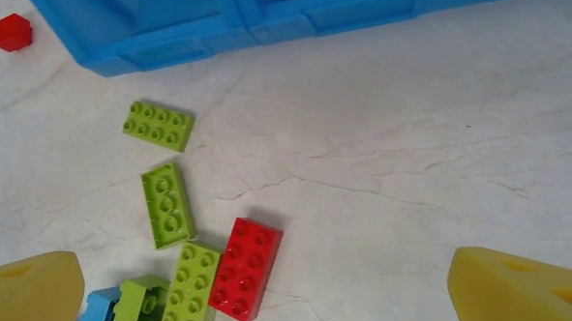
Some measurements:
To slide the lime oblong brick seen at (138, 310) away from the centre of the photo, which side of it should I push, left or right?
right
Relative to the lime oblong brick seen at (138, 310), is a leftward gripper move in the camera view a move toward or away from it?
toward
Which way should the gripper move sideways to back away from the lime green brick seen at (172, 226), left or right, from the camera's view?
right
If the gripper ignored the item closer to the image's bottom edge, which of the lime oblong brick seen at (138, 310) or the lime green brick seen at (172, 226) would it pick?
the lime green brick
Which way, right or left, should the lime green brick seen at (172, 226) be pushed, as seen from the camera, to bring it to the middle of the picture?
right
